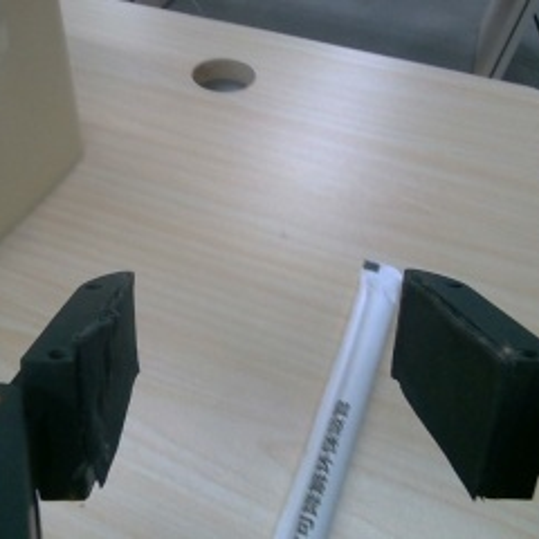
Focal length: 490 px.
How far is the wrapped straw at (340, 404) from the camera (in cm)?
20.7
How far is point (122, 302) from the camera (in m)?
0.089
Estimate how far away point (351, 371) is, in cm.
21.9
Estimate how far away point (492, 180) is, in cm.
31.4
